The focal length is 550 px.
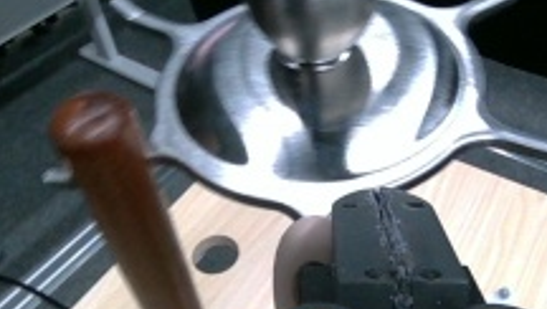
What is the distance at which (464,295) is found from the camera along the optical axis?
0.250 feet

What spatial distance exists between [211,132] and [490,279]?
46.6cm

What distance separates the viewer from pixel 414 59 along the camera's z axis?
145 millimetres

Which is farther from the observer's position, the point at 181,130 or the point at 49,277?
the point at 49,277

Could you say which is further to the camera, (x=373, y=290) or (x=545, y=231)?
(x=545, y=231)

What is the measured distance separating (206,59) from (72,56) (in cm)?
204.8

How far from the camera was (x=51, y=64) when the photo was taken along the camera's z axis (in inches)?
80.07

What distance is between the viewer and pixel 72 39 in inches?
84.21

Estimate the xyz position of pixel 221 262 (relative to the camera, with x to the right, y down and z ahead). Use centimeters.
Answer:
(-5.3, 11.3, 57.5)

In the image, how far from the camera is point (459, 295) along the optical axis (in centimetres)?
7.6

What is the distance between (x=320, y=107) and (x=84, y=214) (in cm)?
150.7

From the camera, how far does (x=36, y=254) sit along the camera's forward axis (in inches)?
57.68

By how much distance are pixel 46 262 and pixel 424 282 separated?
1515 millimetres

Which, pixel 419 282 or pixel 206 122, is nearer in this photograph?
pixel 419 282

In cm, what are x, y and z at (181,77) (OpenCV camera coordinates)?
(-2.4, -2.0, 15.0)

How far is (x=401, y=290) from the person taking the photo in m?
0.077

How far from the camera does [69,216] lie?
1.543 metres
